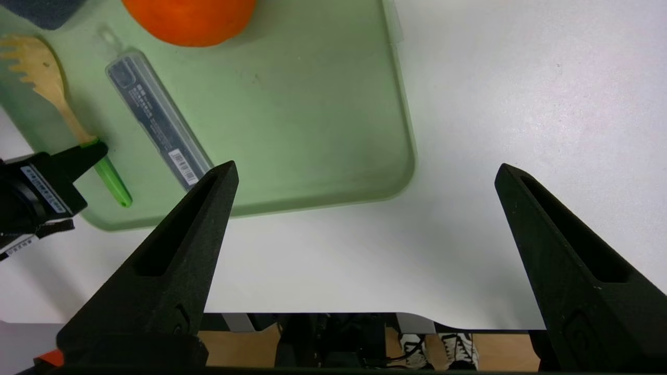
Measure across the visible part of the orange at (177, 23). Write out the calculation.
True span: about 6.1 cm
Endpoints: (138, 23), (247, 23)
Span in pixels = 247 - 138 = 109 px
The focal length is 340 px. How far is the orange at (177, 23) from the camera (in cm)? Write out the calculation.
Distance = focal length * true span / span in pixels = 340 * 6.1 / 109 = 19.0 cm
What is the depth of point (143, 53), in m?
0.275
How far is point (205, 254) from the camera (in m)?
0.090
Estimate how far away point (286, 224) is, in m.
0.326
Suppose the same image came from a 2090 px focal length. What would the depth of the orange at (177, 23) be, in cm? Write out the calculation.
Distance = focal length * true span / span in pixels = 2090 * 6.1 / 109 = 117.0 cm
